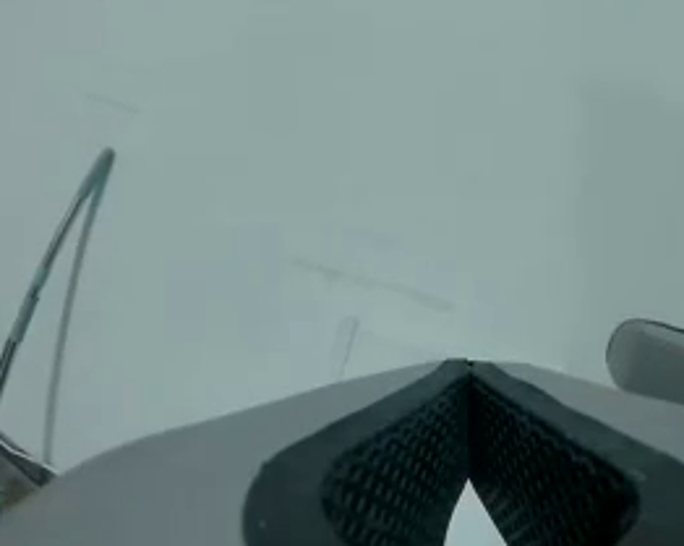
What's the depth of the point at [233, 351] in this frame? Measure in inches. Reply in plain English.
From the viewpoint of this photo, the point at [233, 351] is 27.3 inches away.
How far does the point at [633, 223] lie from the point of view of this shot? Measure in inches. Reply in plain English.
In this image, the depth of the point at [633, 223] is roughly 19.1 inches.
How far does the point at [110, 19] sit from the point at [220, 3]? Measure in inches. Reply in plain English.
Straight-line distance, the point at [220, 3] to the point at [110, 19]: 9.7 inches.
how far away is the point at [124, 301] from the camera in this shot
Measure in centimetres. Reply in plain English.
Along the camera's viewing axis, the point at [124, 301] is 73.5 centimetres out.
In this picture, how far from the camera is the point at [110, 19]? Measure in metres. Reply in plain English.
Looking through the camera, the point at [110, 19] is about 0.638 metres away.
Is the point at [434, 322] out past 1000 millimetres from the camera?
nope
